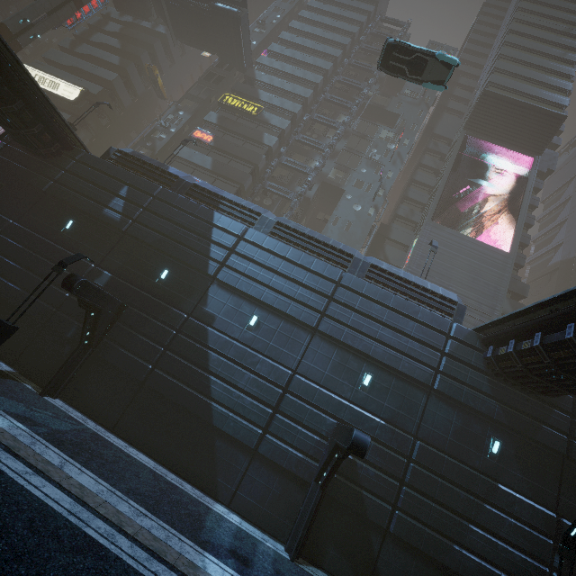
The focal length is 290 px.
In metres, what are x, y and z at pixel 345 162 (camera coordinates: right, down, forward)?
(6.97, -15.31, 35.12)

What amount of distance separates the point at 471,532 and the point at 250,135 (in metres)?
35.8

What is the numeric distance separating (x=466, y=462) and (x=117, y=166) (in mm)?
24349

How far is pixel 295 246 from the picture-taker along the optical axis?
16562 millimetres

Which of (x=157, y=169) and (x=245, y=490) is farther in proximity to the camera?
(x=157, y=169)

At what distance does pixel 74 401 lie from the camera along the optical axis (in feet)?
42.9

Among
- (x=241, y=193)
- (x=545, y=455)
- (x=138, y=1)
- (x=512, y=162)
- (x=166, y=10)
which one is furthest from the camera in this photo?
(x=512, y=162)

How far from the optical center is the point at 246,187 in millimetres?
30391

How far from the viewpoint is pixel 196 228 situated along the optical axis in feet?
53.7

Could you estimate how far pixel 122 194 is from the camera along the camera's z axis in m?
17.2

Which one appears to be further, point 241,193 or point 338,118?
point 338,118

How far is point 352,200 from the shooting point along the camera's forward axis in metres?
32.8

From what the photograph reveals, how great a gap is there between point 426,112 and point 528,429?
40.1 m

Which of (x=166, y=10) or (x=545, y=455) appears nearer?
(x=545, y=455)

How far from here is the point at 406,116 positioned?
38094 millimetres

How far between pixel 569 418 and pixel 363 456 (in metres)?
10.9

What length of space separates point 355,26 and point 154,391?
52.0 metres

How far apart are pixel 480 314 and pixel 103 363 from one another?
29.3 meters

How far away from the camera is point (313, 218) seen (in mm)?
37219

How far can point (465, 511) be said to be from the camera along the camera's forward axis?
456 inches

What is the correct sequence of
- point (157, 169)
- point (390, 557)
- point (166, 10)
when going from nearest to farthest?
point (390, 557) → point (157, 169) → point (166, 10)

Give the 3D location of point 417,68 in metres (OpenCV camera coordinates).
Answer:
(7.59, -12.88, 16.92)

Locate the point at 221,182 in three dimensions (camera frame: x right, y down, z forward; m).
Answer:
(-6.93, -11.08, 30.19)
